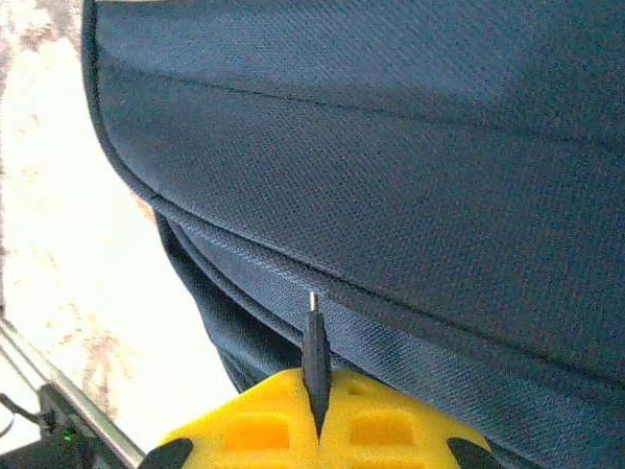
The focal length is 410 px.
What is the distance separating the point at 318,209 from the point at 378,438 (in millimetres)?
61

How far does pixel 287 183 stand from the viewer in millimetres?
120

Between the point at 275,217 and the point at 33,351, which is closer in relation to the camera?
the point at 275,217

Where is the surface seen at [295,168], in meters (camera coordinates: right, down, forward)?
(-0.005, -0.019, 0.120)

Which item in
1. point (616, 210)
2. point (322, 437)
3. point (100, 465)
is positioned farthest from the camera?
point (100, 465)

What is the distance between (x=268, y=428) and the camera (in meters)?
0.071

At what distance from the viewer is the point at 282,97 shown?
13.0 centimetres

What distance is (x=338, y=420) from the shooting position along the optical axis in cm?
6.9

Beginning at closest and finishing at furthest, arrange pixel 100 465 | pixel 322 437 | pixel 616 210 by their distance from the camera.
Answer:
pixel 322 437 → pixel 616 210 → pixel 100 465

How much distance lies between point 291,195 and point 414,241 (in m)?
0.038

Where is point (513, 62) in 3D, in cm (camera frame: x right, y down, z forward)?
(4.8, -4.1, 9.6)

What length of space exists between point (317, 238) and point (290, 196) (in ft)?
0.052

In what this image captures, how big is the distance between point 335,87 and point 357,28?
0.67 inches

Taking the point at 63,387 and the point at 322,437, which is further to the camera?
the point at 63,387

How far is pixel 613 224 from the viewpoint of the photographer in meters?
0.087

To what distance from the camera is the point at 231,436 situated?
0.068 metres

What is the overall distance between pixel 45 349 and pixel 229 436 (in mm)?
495

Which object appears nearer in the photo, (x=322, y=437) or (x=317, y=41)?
(x=322, y=437)

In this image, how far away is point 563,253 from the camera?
89mm

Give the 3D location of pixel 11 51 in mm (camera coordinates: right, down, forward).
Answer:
(-338, -206, 457)

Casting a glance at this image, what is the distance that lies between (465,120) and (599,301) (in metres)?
0.052

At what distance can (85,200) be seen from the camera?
36.9 cm

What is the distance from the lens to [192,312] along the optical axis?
27.6cm
